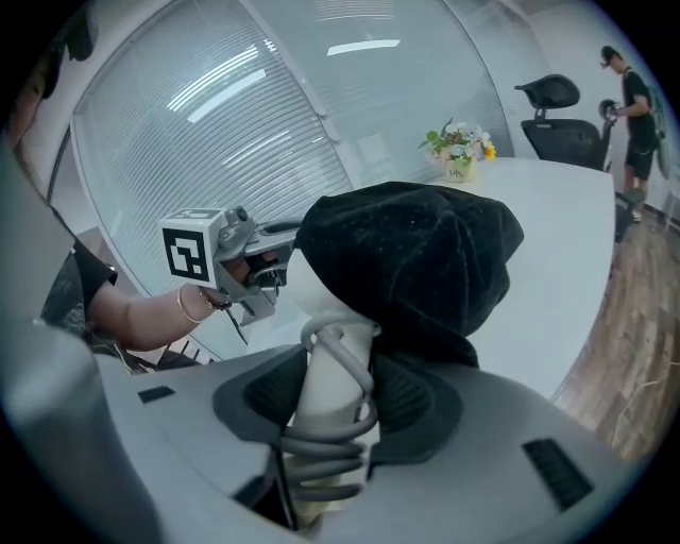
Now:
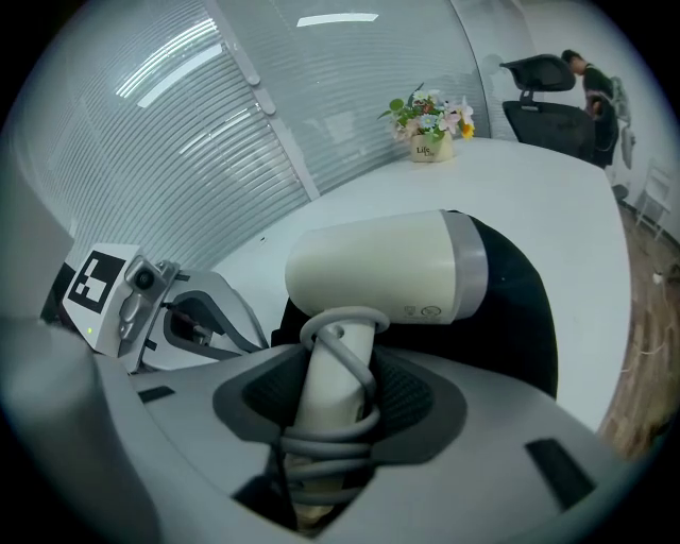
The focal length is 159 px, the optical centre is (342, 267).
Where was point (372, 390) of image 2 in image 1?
on the gripper
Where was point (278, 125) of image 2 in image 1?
[341, 150]
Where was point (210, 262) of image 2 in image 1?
hidden
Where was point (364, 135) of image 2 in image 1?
[407, 160]
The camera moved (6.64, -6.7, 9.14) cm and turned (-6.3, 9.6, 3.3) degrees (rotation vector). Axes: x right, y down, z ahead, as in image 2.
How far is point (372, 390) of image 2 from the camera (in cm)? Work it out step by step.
In image 1: it moves with the camera, so can't triangulate
Depth by eye ≈ 7.5 cm
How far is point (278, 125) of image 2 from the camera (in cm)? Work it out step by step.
In image 1: (341, 150)
Lens distortion: too large to triangulate
Depth by eye ≈ 32.0 cm
